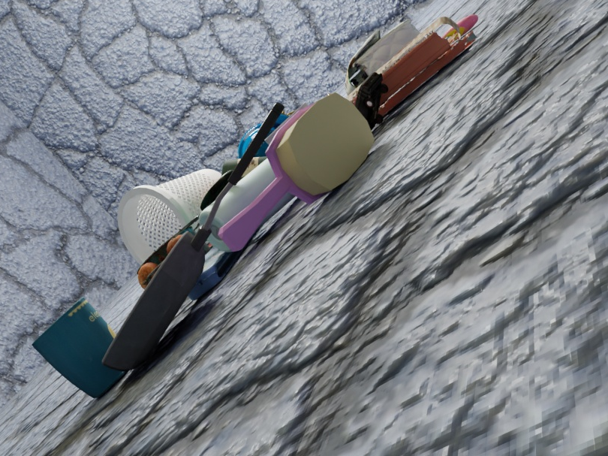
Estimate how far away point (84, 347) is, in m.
0.827
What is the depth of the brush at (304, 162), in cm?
73.3
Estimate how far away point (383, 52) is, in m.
1.098
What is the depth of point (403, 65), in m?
0.871
